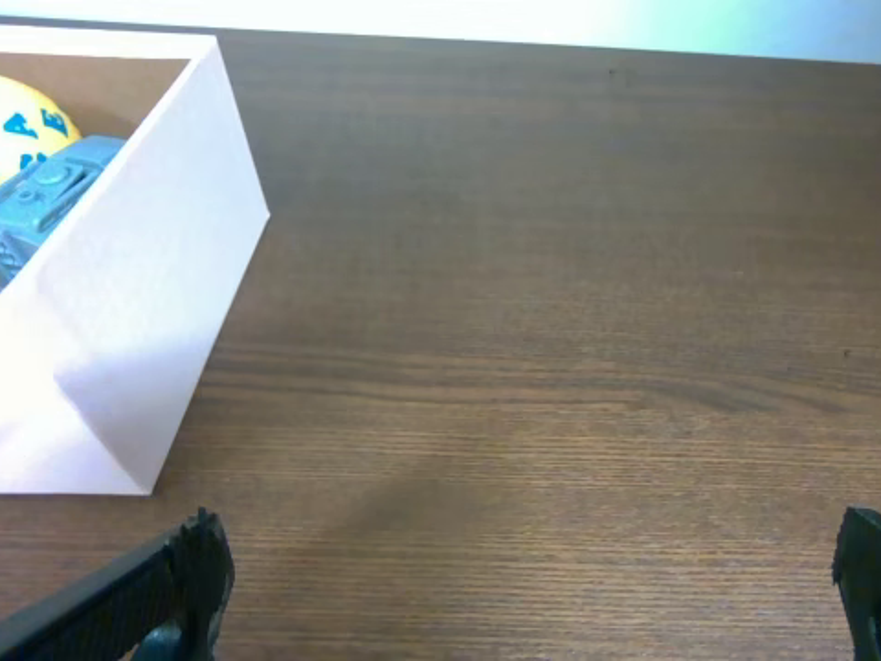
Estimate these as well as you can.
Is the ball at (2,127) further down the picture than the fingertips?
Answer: No
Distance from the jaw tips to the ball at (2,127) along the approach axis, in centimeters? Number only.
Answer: 19.7
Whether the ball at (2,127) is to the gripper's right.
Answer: No
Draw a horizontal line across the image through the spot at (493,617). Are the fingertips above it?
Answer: Yes
